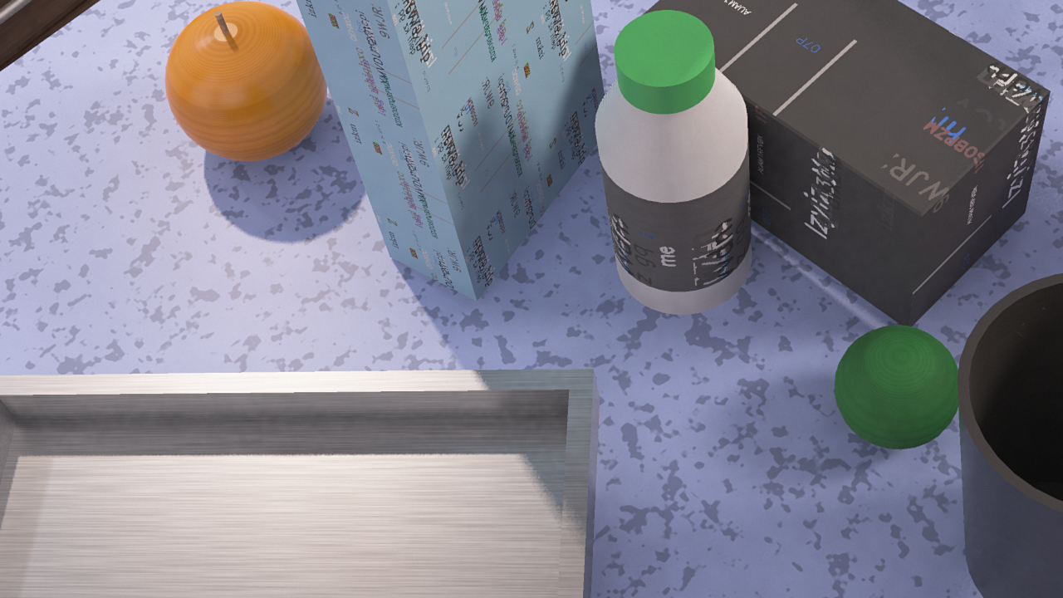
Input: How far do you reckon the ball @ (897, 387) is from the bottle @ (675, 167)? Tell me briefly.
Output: Around 9.6cm, point to point.
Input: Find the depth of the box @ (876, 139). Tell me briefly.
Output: About 52.1cm from the camera.
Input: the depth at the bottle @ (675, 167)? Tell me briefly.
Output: About 50.8cm from the camera.
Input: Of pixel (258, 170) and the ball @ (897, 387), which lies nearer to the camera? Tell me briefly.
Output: Going with the ball @ (897, 387).
